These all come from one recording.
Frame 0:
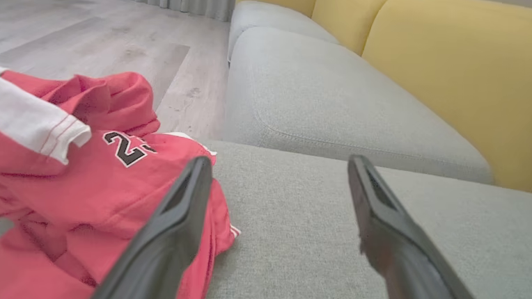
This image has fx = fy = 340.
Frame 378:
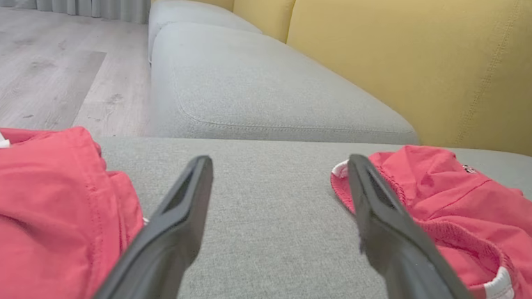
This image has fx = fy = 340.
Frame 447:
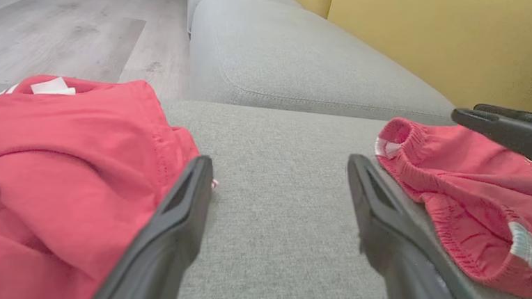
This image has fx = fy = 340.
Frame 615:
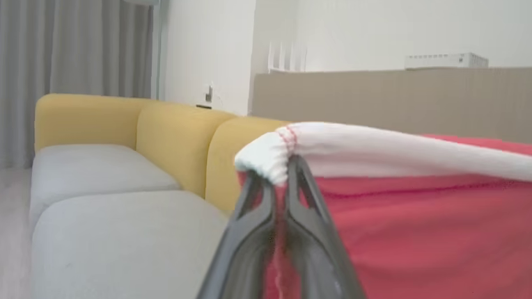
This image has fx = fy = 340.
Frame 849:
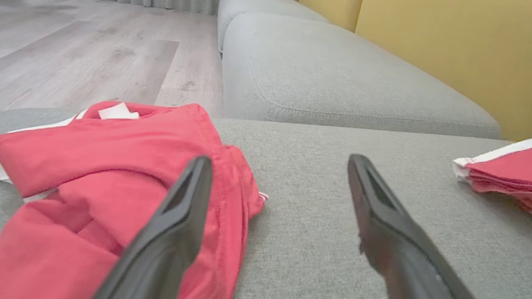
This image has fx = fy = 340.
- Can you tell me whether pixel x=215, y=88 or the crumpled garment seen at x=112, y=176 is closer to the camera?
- the crumpled garment seen at x=112, y=176
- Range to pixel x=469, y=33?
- 88.1 centimetres
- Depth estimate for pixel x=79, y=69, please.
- 156.0 centimetres
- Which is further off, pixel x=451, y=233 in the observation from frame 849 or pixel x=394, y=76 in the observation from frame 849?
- pixel x=394, y=76 in the observation from frame 849
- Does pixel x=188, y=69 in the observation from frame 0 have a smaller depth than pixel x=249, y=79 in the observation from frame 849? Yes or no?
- no
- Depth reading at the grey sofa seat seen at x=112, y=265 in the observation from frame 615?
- 77.9 centimetres
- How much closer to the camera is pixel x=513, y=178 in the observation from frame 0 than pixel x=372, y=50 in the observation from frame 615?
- 75.1 centimetres
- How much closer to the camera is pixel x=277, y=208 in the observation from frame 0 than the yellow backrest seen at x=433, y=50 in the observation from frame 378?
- 45.9 centimetres
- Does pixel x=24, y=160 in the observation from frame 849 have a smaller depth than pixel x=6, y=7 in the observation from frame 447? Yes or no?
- yes
